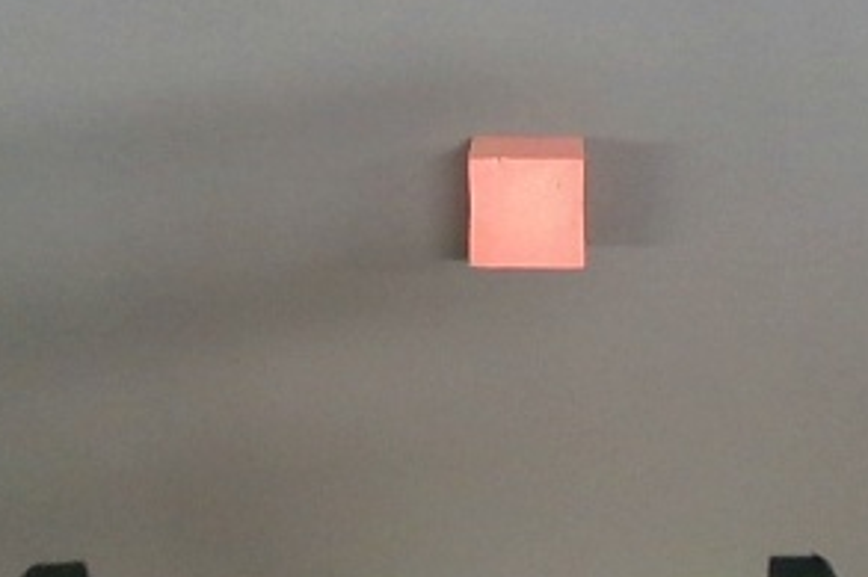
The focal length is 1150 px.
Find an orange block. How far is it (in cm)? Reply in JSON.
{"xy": [522, 181], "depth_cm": 60.5}
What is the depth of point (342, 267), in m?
0.683
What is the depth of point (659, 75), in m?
0.650
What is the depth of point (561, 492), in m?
0.714
